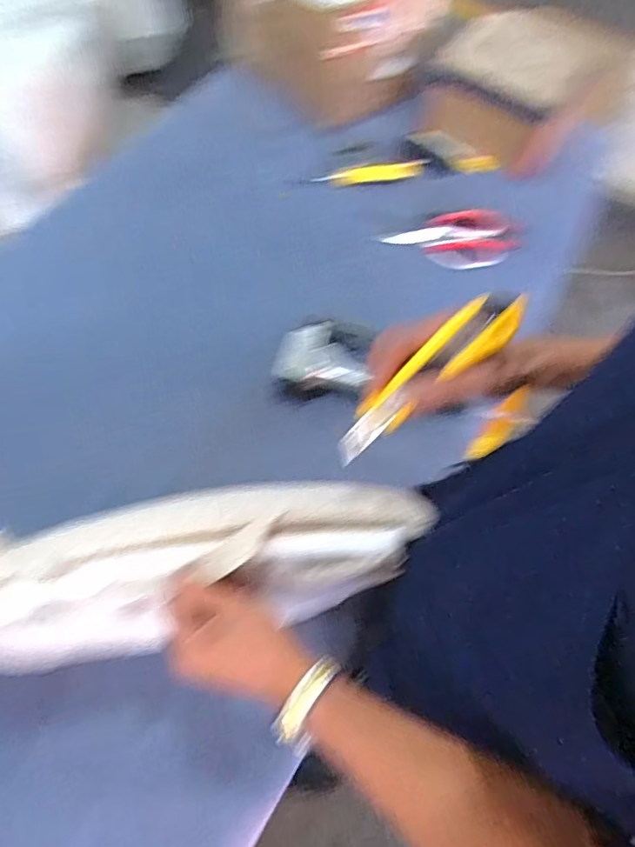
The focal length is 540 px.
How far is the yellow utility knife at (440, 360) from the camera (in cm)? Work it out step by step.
Opposite edges: (356, 411), (521, 410)
Real span parallel to the image plane ≈ 12.6 cm
Span in pixels = √((521 − 356)² + (411 − 410)²) = 165 px
Depth = focal length × real span / span in pixels = 540 × 12.6 / 165 = 41.2 cm
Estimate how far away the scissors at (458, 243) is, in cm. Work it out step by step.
Opposite edges: (379, 239), (520, 239)
Real span parallel to the image plane ≈ 22.3 cm
Span in pixels = 520 − 379 = 141 px
Depth = focal length × real span / span in pixels = 540 × 22.3 / 141 = 85.4 cm
